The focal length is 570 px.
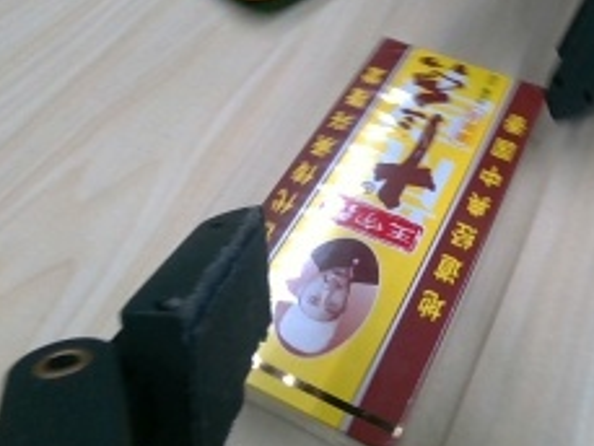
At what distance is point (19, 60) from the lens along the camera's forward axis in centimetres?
23.7

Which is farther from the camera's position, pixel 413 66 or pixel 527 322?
pixel 413 66

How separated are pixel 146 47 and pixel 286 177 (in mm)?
94

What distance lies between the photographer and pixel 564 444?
0.134 m

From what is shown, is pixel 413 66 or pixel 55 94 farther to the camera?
pixel 55 94

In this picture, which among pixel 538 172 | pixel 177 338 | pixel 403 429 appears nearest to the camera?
pixel 177 338

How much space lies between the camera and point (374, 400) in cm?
14.1

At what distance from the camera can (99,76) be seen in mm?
227

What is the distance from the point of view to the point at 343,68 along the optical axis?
0.701ft

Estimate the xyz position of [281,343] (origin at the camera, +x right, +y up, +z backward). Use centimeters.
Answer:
(-0.3, -3.1, -15.0)

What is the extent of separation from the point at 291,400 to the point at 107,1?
19.1cm

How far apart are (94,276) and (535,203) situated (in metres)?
0.137

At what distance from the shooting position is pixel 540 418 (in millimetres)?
139

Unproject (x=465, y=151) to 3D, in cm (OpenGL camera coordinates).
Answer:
(5.4, 2.3, -17.4)

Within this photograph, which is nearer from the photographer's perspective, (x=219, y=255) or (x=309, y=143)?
(x=219, y=255)

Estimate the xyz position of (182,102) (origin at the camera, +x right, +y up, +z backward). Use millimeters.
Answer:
(-40, 44, -214)

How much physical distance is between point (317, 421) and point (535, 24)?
175mm

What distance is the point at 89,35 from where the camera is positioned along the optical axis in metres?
0.241

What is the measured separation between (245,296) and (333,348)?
6.7cm

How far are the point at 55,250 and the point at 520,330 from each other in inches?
5.56

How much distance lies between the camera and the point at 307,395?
5.65 inches

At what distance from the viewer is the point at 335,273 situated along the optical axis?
6.25 inches

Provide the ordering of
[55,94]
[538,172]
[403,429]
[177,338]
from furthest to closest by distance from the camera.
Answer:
[55,94]
[538,172]
[403,429]
[177,338]
